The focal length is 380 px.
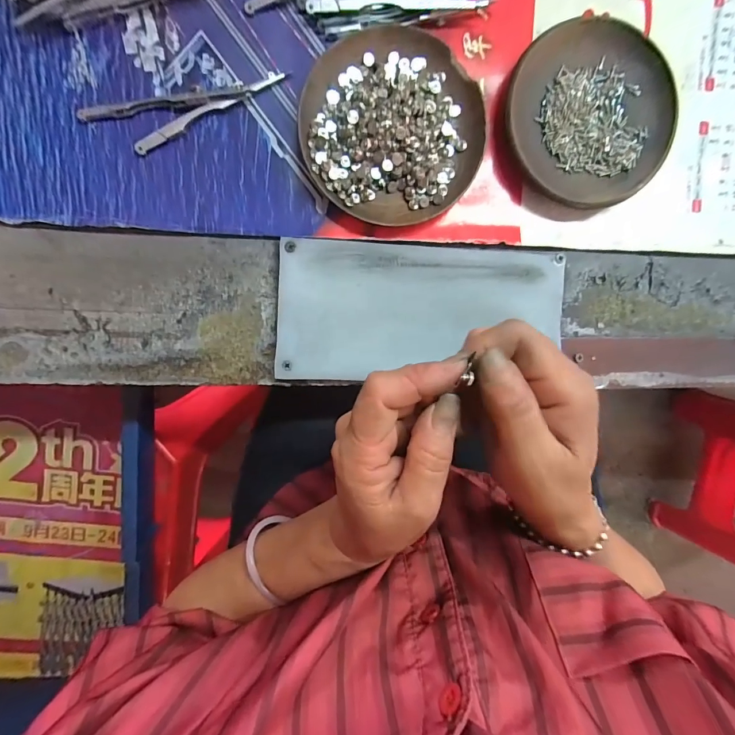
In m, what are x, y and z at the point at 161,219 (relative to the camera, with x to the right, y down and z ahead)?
(-0.133, -0.096, 0.249)

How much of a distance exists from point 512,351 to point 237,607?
0.249 meters

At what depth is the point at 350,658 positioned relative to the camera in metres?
0.201

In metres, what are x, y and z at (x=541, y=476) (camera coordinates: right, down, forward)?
(0.080, 0.050, 0.176)

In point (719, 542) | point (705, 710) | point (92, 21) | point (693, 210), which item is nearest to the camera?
point (705, 710)

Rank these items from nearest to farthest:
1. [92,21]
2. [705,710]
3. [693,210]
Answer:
[705,710], [92,21], [693,210]

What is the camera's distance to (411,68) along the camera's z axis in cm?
24.1

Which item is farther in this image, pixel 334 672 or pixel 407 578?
pixel 407 578

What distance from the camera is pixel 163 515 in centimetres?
45.0

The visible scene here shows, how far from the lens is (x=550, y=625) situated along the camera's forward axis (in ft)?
0.673

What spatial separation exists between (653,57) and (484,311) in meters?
0.196

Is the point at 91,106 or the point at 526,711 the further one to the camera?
the point at 91,106

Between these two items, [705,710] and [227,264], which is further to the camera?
[227,264]

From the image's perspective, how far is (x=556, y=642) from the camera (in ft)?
0.656

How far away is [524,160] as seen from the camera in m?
0.249

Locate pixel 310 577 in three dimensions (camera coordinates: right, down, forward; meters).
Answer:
(-0.036, 0.131, 0.240)

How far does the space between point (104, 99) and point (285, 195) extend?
0.124m

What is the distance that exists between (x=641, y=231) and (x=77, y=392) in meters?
0.543

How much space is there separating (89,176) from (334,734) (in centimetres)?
33.7

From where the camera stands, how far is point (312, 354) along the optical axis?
0.847ft

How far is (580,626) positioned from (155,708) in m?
0.214

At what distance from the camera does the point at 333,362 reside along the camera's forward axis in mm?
260

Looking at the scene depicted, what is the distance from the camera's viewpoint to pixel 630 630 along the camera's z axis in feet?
0.623
